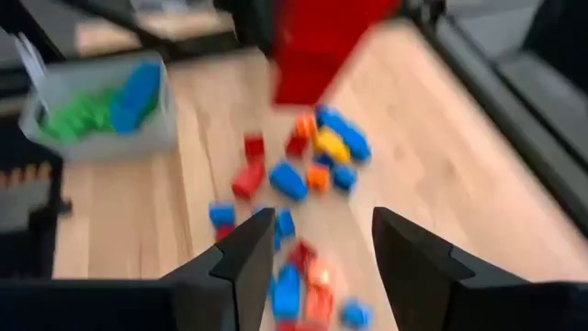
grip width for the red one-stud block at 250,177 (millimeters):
34
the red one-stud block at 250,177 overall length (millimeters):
65
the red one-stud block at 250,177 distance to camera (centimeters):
43.5
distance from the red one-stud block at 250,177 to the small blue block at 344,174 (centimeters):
13.7
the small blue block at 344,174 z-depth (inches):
17.2
